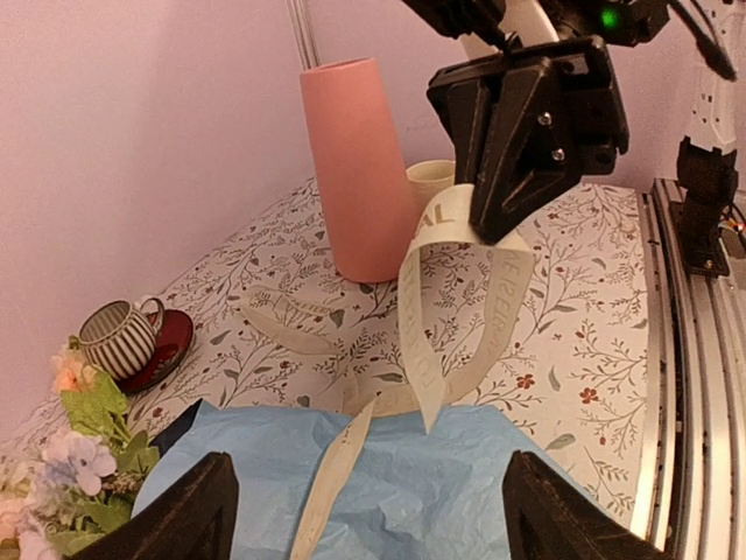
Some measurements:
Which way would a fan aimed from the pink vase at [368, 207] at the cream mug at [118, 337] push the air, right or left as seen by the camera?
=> left
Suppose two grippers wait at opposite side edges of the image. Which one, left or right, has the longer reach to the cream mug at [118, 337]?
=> right
